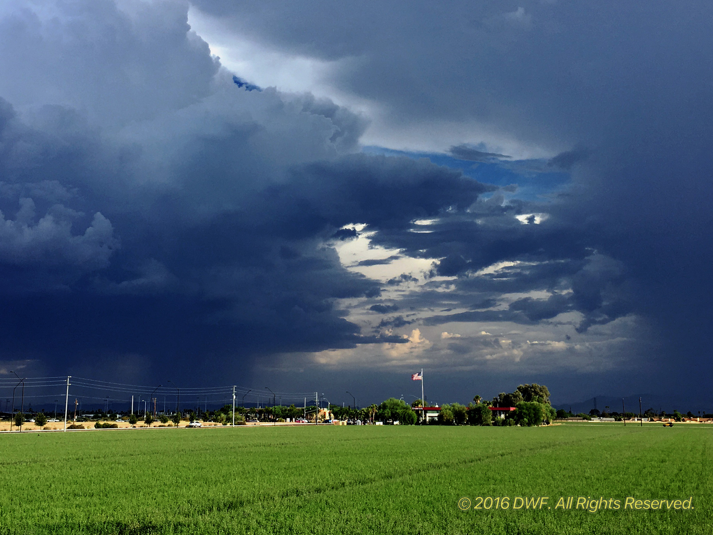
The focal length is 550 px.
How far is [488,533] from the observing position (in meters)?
18.0

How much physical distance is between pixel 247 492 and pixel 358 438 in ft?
178

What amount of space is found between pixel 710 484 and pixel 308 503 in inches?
890

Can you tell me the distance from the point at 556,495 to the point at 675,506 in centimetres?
490

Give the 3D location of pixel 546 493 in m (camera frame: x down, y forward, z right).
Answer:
(10.84, 26.56, 9.14)

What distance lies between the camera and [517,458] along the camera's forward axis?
148ft

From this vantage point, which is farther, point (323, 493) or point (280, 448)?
point (280, 448)

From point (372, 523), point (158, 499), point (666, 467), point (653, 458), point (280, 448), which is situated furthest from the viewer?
point (280, 448)

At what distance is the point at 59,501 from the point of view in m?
23.9

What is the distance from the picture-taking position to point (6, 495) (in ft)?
84.4

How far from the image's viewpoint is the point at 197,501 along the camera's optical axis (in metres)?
23.9

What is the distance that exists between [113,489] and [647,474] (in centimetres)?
3124

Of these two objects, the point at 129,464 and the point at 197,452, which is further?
the point at 197,452

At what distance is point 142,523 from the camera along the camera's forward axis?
19.5m

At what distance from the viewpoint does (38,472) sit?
3528 cm

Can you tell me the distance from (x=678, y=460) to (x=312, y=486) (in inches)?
1306

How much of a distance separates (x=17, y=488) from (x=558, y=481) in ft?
93.7

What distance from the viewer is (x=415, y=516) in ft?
68.3

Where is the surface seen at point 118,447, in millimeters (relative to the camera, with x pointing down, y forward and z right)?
(18997, 58438, -25103)

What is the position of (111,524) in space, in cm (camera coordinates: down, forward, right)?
(898, 1931, -856)

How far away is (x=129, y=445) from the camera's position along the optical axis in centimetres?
6141

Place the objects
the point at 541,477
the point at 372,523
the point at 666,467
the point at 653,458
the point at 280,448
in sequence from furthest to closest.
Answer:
1. the point at 280,448
2. the point at 653,458
3. the point at 666,467
4. the point at 541,477
5. the point at 372,523

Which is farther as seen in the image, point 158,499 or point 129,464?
point 129,464
